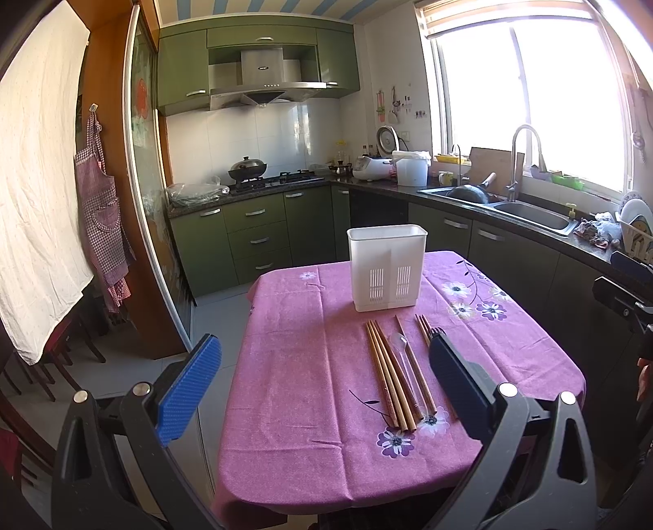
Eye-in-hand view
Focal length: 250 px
measured depth of the spot at pixel x=265, y=369: 0.38 m
the spot at pixel x=212, y=323 behind the spot at pixel x=303, y=367 (depth): 1.27 m
far object the spot at pixel x=212, y=289 vs the spot at pixel x=445, y=137: the spot at pixel x=212, y=289
line length the spot at pixel x=212, y=289 to the spot at pixel x=445, y=137: 2.16 m
the spot at pixel x=436, y=417 distance to camera: 0.27 m
the spot at pixel x=160, y=142 z-depth: 1.53 m
